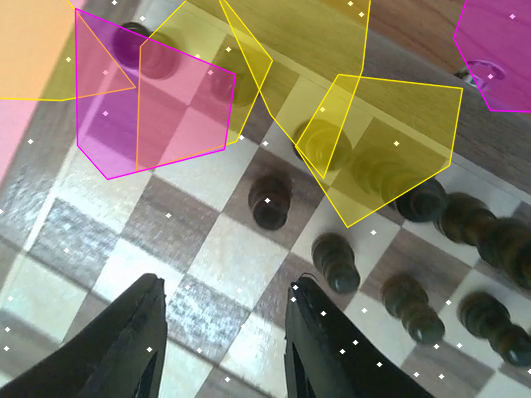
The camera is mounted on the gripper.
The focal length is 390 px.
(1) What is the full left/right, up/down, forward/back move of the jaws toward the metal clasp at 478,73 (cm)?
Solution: Right: 9.7 centimeters / up: 3.8 centimeters / forward: 8.1 centimeters.
